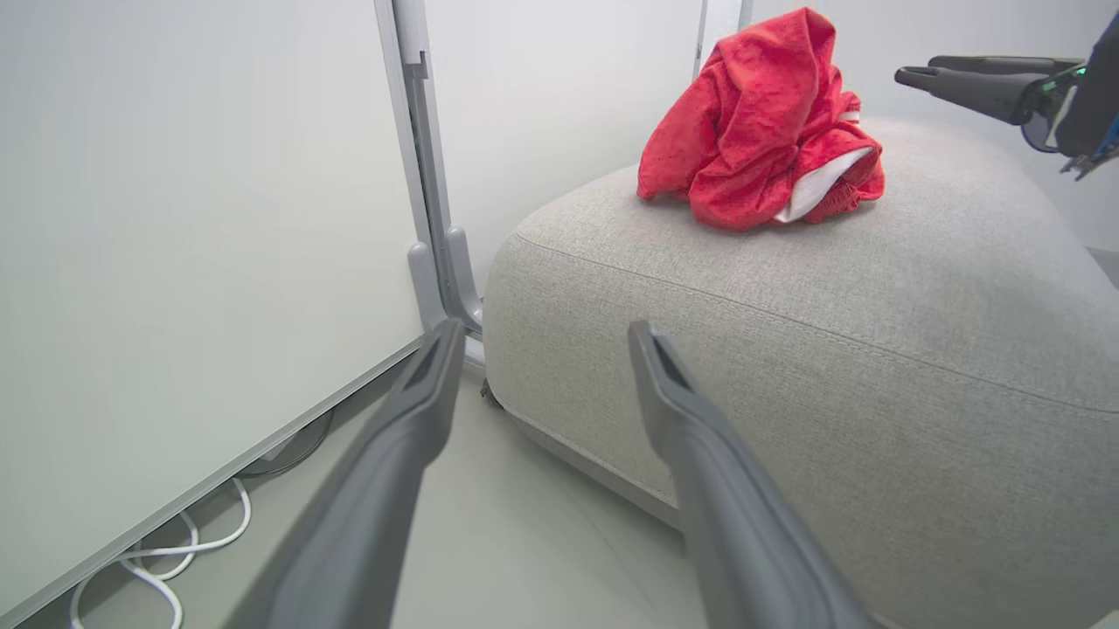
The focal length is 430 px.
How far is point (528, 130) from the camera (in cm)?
81.2
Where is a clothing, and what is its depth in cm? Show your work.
Pixel: (752, 131)
Edge pixels: (711, 49), (780, 223)
Size in the image = sqrt((780 - 711)^2 + (223 - 49)^2) = 187 px
Actual size ≈ 15.3 cm
Distance = focal length * actual size / size in the image = 430 * 15.3 / 187 = 35.2 cm
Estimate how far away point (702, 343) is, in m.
0.336
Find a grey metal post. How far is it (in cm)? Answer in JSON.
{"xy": [428, 174], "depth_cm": 65.8}
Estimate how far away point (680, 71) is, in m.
1.297
